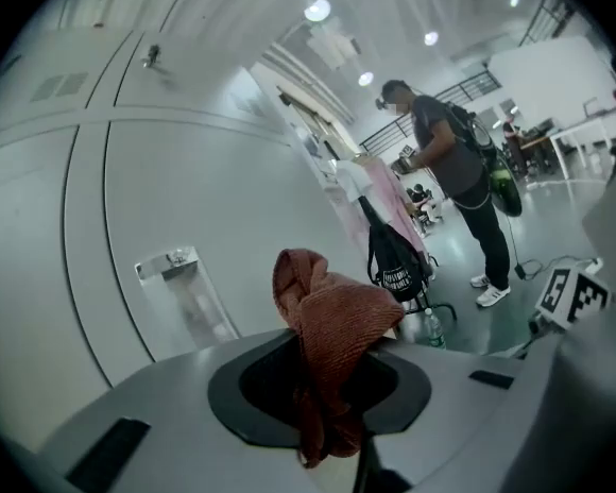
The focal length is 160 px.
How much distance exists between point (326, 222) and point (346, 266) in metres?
0.074

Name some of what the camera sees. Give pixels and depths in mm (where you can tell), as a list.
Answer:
- standing person (454, 164)
- rust-brown cloth (331, 327): 79 mm
- small metal label holder (177, 272): 88 mm

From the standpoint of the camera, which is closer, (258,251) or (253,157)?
(258,251)

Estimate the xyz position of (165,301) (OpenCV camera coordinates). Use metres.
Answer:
(-0.087, 0.032, 0.076)

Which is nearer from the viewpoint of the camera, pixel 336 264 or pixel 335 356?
pixel 335 356

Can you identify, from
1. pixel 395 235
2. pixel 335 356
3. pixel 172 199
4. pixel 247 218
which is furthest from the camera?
pixel 395 235

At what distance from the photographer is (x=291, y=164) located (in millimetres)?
244

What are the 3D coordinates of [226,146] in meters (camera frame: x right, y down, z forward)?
(-0.094, -0.117, 0.159)

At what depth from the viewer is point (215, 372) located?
0.050 metres

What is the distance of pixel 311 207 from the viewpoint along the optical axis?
0.233m

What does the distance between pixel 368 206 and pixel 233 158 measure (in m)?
0.929

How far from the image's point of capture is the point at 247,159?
6.93 inches

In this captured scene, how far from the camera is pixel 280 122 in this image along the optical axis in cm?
28.9

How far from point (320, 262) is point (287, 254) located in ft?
0.082

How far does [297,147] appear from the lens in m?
0.295

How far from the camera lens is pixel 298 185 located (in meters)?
0.234

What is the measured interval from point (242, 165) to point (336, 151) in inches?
39.77

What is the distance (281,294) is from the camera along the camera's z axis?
11.2 cm
